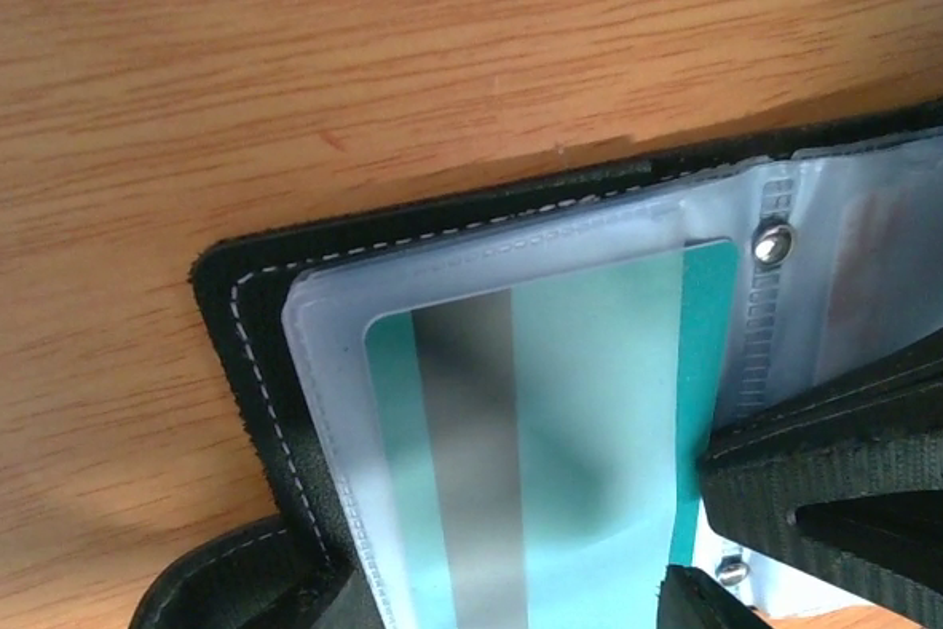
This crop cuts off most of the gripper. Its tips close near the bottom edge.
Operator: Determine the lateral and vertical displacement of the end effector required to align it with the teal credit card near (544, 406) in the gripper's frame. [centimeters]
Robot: right 0.5 centimetres, up 3.0 centimetres
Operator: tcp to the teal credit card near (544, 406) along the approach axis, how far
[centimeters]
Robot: about 0.7 centimetres
